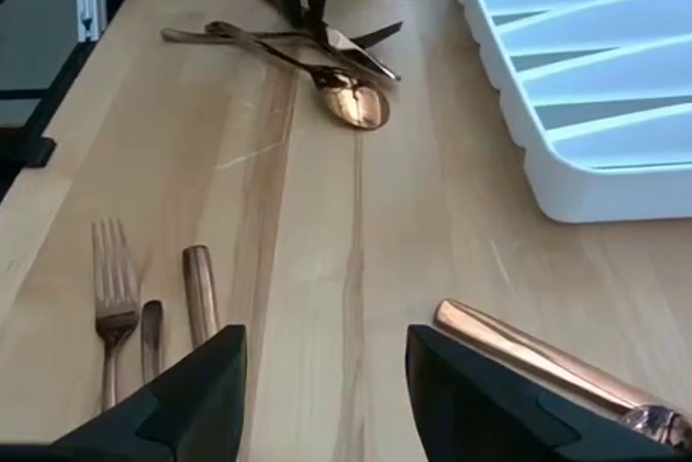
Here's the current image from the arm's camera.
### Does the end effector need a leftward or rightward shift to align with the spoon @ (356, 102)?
right

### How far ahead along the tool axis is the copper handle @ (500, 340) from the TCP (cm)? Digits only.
9.8

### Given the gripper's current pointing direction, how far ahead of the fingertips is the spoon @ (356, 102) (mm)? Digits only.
252

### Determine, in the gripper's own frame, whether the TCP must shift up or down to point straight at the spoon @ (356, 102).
up

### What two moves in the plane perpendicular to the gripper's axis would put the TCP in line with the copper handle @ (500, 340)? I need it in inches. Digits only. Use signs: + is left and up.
[-3.4, -2.2]

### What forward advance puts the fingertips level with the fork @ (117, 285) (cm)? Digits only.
14.3

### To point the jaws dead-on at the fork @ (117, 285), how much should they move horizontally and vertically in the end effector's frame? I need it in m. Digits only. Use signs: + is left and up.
[+0.100, -0.050]

